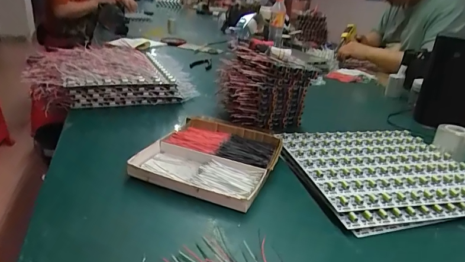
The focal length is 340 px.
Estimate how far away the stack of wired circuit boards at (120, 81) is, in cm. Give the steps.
Edges: (22, 79), (187, 73)
Physical size ≈ 41.6 cm
Apparent size = sqrt((187 - 22)^2 + (79 - 73)^2) = 165 px
Depth = focal length * physical size / apparent size = 340 * 41.6 / 165 = 85.7 cm
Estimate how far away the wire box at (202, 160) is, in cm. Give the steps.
Edges: (130, 158), (256, 197)
Physical size ≈ 21.4 cm
Apparent size = sqrt((256 - 130)^2 + (197 - 158)^2) = 132 px
Depth = focal length * physical size / apparent size = 340 * 21.4 / 132 = 55.1 cm
